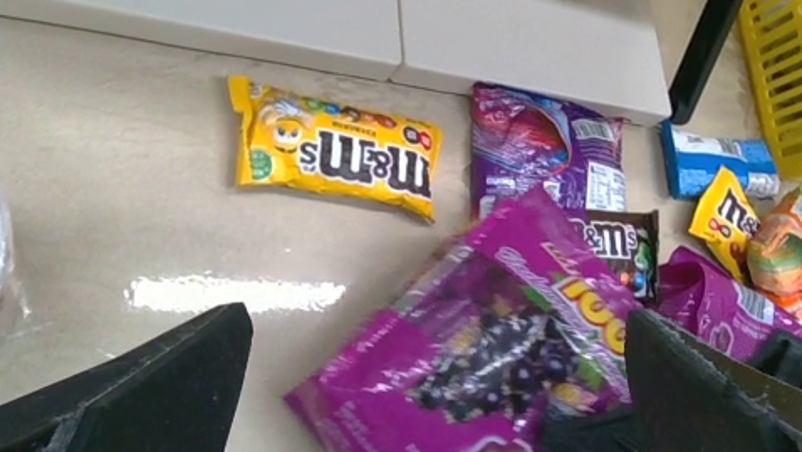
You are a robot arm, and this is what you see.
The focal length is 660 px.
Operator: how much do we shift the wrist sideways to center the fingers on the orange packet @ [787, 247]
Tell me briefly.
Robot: Roughly 25.4 centimetres right.
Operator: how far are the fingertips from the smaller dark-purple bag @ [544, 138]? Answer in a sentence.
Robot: The gap is 28.5 centimetres.
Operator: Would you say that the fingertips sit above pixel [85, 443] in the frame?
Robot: Yes.
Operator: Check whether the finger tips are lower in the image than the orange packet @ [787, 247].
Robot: Yes.
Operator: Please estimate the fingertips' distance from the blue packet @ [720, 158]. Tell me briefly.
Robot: Roughly 44.1 centimetres.
